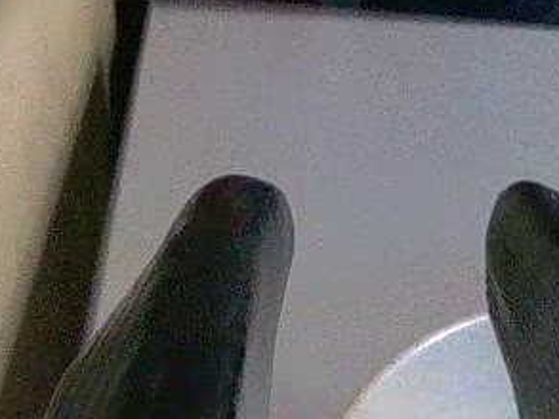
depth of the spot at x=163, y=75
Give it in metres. 0.429 m
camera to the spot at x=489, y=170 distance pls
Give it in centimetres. 37.4 cm
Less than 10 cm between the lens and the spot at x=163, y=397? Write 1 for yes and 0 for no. 1
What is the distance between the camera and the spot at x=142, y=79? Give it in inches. 16.7 in
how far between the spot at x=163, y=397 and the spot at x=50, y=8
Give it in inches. 12.3 in
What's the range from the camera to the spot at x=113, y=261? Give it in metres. 0.313 m
